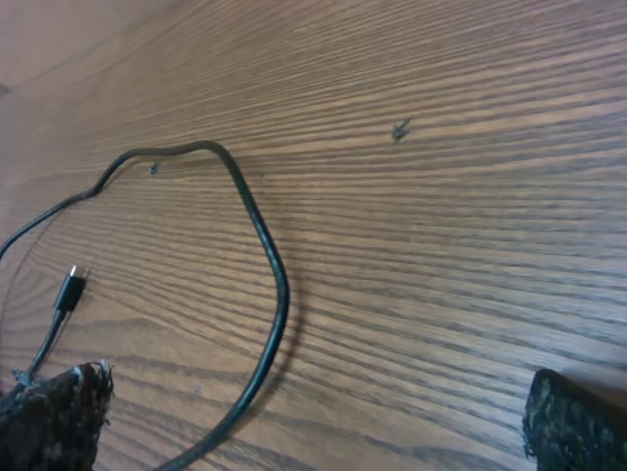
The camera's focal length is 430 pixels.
How far must the end effector move forward until its tips are level with the small plug at column 72, row 287?
16.3 centimeters.

What's the sideways correction so the jaws line up with the small plug at column 72, row 287?
16.5 centimeters left.

